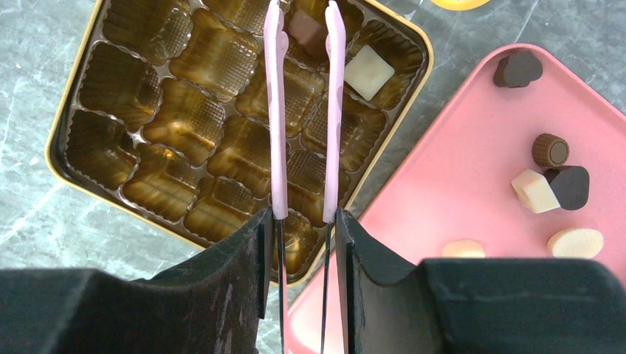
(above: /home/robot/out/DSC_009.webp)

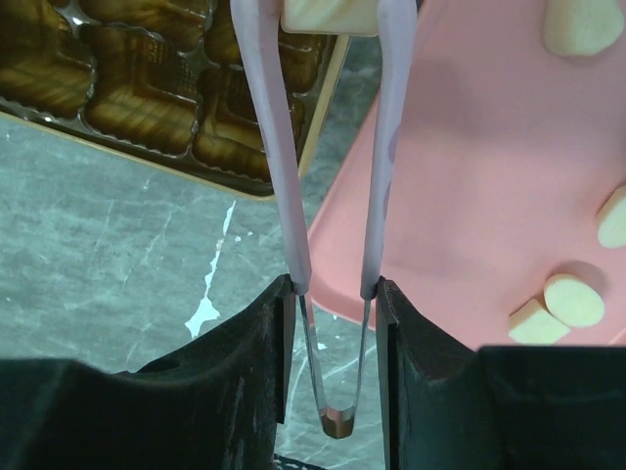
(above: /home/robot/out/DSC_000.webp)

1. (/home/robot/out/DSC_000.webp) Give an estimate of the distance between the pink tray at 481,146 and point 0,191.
275 mm
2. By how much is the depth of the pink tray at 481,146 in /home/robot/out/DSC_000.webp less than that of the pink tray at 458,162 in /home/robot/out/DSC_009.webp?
38 mm
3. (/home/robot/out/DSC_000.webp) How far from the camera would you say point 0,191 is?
265 mm
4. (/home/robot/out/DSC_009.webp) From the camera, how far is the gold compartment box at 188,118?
232 mm
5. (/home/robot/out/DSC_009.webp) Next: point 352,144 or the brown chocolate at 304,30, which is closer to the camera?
the brown chocolate at 304,30
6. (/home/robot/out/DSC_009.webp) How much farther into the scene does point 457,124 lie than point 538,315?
211 mm
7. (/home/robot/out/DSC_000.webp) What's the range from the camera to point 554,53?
182 mm
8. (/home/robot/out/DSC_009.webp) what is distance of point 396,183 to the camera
252 mm
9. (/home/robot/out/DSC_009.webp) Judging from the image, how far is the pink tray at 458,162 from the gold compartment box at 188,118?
206 mm
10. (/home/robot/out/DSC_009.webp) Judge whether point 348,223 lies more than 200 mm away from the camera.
no
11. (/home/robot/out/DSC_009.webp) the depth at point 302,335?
283 mm
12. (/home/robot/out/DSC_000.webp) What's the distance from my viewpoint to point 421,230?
239 mm
